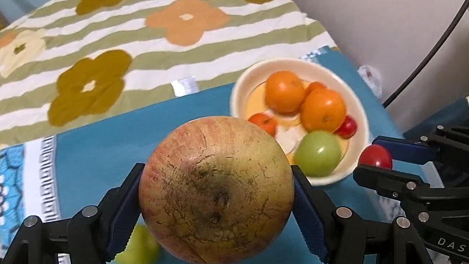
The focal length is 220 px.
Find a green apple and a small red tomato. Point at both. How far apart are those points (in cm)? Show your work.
Green apple: pixel (319, 154), depth ≈ 22.3 cm
Small red tomato: pixel (268, 123), depth ≈ 26.0 cm
Difference across the image ≈ 6.0 cm
Depth difference = 26.0 − 22.3 = 3.7 cm
Straight-line distance = √(difference across the image² + depth difference²) = √(6.0² + 3.7²) = 7.0 cm
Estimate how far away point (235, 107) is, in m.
0.272
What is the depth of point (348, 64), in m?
0.380
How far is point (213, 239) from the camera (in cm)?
7.4
